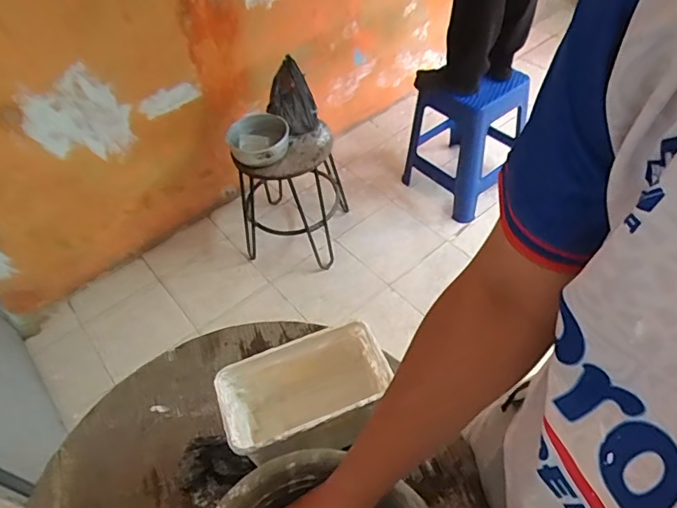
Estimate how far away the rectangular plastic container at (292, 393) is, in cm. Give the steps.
Endpoints: (223, 429), (391, 367)
Real size ≈ 22.7 cm
Size in pixels = sqrt((391 - 223)^2 + (429 - 367)^2) = 179 px
Focal length ≈ 500 px
Depth = focal length * real size / size in pixels = 500 * 22.7 / 179 = 63.4 cm
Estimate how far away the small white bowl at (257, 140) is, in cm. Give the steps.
Endpoints: (225, 140), (289, 140)
Real size ≈ 19.4 cm
Size in pixels = 289 - 225 = 64 px
Depth = focal length * real size / size in pixels = 500 * 19.4 / 64 = 151.6 cm
